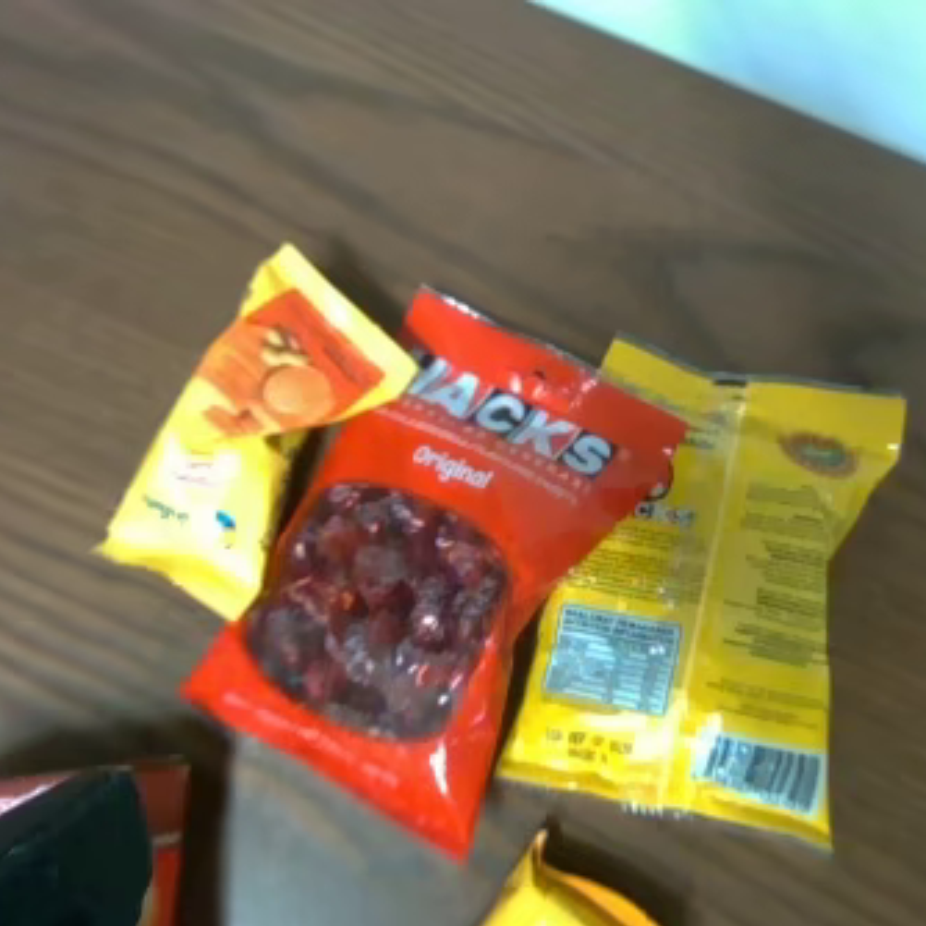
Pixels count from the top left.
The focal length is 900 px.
Prompt: If the camera image is displayed rotated a half-turn, which side, right or left, would the red snack packet at x=481, y=475 be on relative to the yellow packet at x=672, y=722?
Response: Right

Prompt: Suppose the image is a map with north at the top. Is the red snack packet at x=481, y=475 north of the yellow packet at x=672, y=722?
Response: Yes

Prompt: A list of the two items meant to run from right to left was accidentally written left to right. Which item heads that mistaken list, the red snack packet at x=481, y=475 or the yellow packet at x=672, y=722?
Response: The red snack packet

